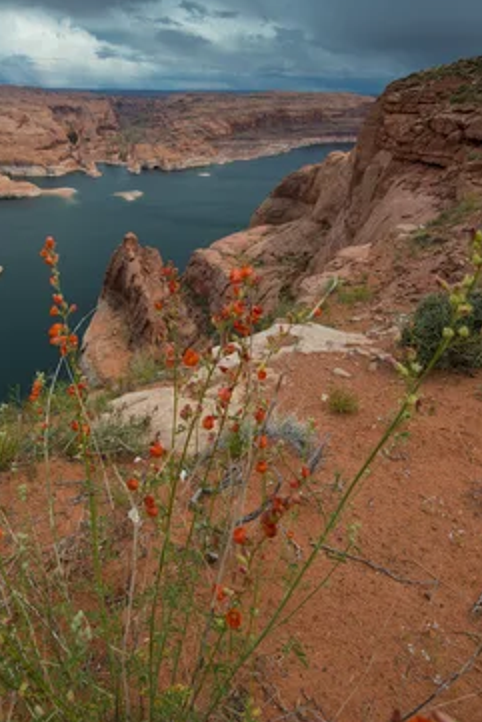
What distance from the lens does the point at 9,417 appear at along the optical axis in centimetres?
571

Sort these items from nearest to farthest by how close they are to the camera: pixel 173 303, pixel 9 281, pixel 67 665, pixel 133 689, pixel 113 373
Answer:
pixel 67 665
pixel 173 303
pixel 133 689
pixel 113 373
pixel 9 281

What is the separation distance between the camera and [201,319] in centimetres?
2384

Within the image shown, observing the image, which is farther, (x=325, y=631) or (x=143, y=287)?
(x=143, y=287)

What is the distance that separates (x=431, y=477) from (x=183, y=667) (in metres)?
2.59

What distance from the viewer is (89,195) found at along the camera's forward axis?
74.0 m

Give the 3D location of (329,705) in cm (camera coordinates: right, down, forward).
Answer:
(41, 168, 288)

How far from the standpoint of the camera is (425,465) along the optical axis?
475 centimetres

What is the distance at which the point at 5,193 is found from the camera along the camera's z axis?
6720 centimetres

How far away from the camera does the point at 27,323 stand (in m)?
35.2

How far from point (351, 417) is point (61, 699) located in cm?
408

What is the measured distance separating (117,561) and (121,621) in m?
0.63

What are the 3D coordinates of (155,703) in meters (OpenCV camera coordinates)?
(-0.37, 1.37, 2.28)

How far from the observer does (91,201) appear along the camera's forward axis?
7031 centimetres

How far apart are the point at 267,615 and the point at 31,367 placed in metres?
29.9

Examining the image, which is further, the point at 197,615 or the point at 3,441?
the point at 3,441

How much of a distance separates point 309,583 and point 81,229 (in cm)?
5842

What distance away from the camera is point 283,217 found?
1173 inches

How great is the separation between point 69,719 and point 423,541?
265 cm

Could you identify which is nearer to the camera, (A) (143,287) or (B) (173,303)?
(B) (173,303)

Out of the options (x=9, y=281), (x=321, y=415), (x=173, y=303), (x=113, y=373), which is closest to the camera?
(x=173, y=303)

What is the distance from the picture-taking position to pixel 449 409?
5631 millimetres

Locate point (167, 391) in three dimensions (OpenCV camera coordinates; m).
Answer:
(-0.93, 0.33, 6.37)
